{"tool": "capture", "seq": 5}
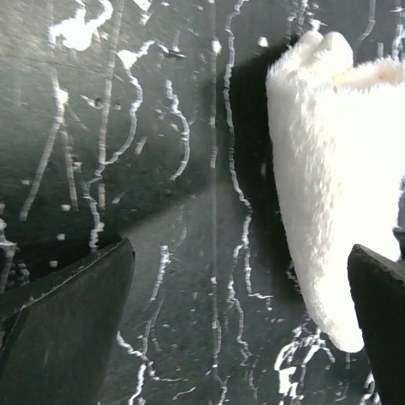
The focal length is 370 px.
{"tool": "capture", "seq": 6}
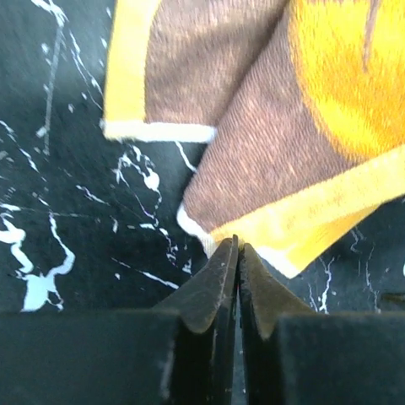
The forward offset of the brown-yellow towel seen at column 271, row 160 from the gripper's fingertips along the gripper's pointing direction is 1.7 centimetres.
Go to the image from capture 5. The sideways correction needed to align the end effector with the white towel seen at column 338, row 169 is 4.0 centimetres to the right.
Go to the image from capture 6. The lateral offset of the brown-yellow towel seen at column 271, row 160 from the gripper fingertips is 1.2 centimetres to the right.
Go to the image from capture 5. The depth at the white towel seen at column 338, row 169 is 14.6 centimetres.
